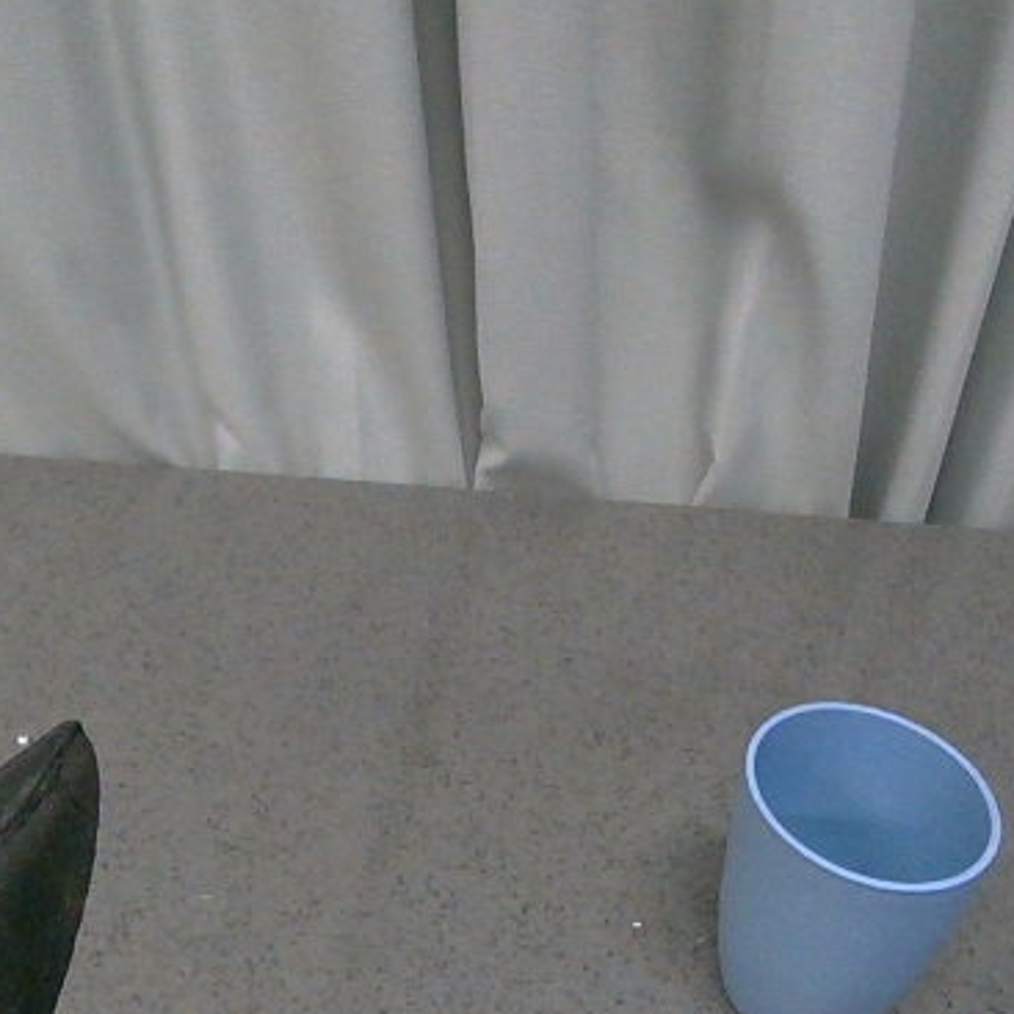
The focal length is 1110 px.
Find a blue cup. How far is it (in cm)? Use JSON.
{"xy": [852, 882], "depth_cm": 31.3}
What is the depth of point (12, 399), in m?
0.67
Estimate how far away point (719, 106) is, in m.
0.56
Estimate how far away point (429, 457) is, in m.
0.68
